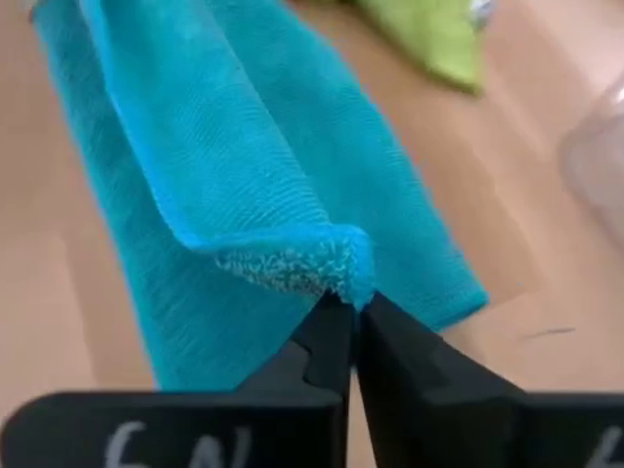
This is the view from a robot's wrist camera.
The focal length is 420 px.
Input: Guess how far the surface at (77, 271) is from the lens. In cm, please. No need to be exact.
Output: 17cm
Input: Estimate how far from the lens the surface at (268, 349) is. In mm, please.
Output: 133mm
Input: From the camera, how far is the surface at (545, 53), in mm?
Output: 242mm
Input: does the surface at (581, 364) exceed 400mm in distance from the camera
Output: No
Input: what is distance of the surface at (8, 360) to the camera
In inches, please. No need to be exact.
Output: 6in
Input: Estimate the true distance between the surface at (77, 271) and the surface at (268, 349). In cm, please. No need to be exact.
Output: 9cm
